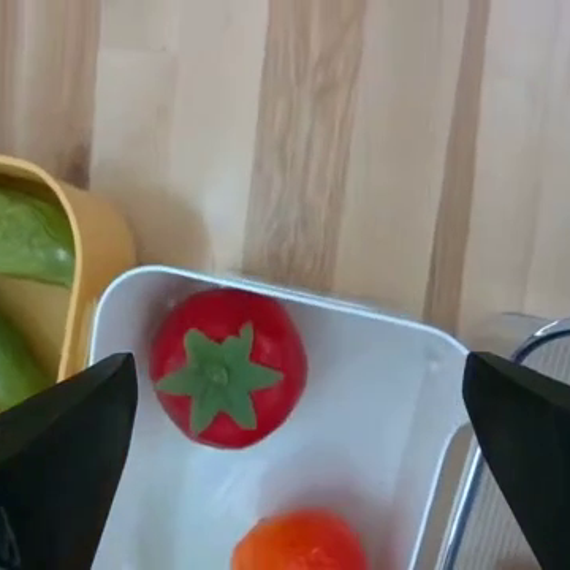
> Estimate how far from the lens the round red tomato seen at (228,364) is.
19.5 cm
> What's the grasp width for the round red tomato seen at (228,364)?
6.1 cm
